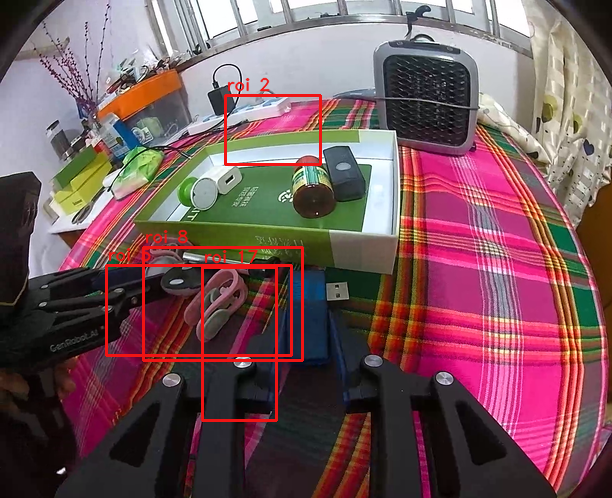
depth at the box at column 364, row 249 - 12.9 centimetres
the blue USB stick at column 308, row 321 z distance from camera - 11.5 centimetres
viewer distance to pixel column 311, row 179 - 16.5 centimetres
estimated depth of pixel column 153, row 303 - 16.5 centimetres
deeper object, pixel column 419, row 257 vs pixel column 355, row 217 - pixel column 355, row 217
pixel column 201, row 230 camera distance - 16.2 centimetres
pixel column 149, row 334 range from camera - 14.6 centimetres
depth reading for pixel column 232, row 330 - 13.8 centimetres
